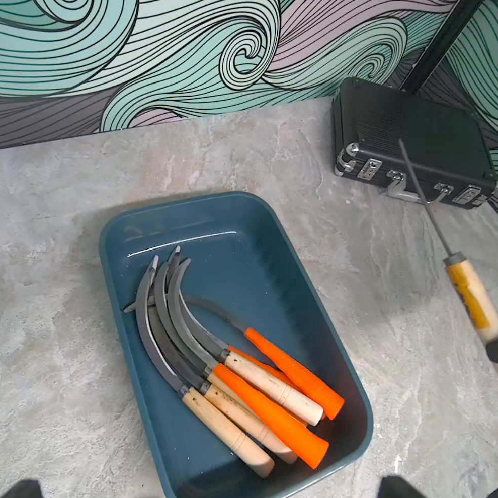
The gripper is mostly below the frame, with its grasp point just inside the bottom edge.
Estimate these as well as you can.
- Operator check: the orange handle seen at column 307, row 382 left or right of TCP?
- Should be right.
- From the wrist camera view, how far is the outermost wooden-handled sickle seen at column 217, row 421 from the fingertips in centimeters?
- approx 32.7cm
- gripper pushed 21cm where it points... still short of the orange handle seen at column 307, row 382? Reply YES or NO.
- YES
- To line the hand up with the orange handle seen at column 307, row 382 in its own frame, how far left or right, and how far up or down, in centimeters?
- Go 12.2cm right and 19.6cm down.
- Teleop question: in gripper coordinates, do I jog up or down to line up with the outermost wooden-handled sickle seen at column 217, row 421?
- Move the gripper down.
